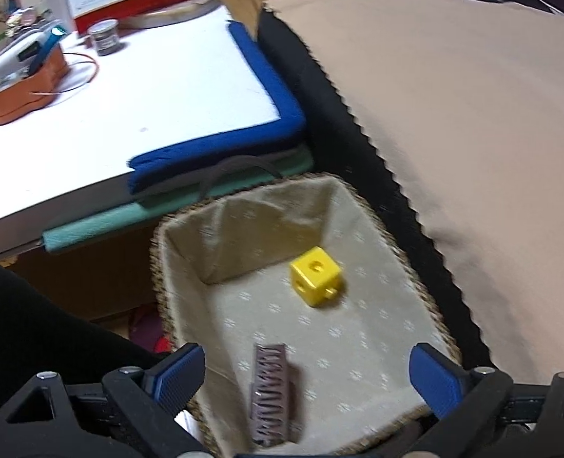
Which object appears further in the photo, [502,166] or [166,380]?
[502,166]

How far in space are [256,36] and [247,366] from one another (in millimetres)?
546

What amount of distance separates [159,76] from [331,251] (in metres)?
0.388

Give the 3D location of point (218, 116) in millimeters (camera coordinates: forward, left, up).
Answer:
(462, 80, 141)

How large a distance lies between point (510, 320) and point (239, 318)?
24.0 cm

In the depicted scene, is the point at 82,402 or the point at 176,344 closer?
the point at 82,402

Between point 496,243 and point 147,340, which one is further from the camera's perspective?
point 147,340

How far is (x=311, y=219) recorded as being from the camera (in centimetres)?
37.3

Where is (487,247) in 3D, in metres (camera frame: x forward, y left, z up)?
(0.254, -0.151, -0.012)

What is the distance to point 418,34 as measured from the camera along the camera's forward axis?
453mm

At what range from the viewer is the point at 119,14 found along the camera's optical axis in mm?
633

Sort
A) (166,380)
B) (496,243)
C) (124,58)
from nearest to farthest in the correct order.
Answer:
1. (166,380)
2. (496,243)
3. (124,58)

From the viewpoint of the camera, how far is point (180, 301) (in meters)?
0.285

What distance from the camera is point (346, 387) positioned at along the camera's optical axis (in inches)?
12.38

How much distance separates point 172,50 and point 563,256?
638mm

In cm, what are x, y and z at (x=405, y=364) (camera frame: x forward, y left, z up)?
(29.0, -10.1, -11.1)

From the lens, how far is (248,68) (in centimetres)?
53.7

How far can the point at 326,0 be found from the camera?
527 millimetres

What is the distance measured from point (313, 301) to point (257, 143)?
0.630ft

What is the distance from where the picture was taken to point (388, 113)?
355 millimetres

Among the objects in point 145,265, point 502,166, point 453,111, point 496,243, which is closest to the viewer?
point 496,243

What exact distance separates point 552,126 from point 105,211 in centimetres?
51.2

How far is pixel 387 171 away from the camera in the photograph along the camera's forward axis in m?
0.339
